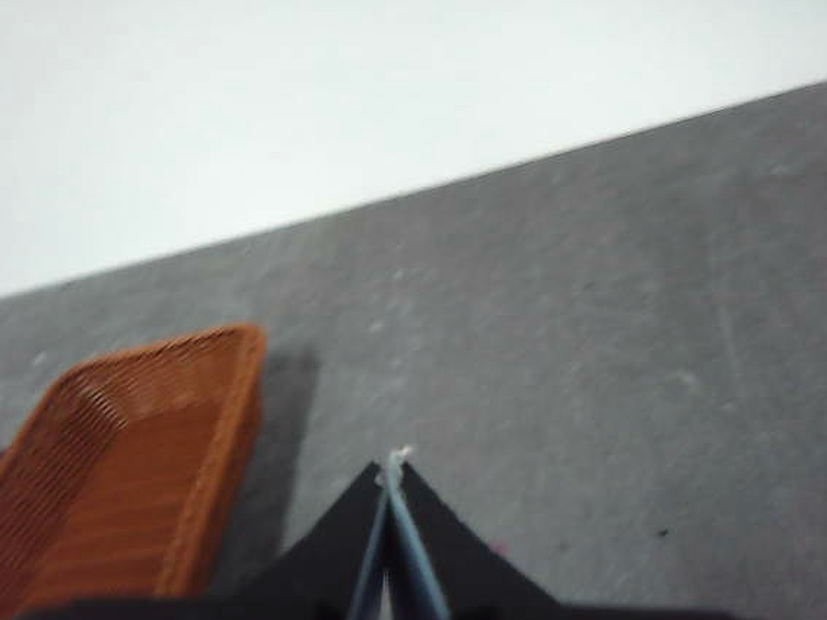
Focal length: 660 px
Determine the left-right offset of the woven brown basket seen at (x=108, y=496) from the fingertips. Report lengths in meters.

Estimate: 0.218 m left.

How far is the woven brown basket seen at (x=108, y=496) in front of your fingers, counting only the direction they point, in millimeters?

Around 312 mm to go.

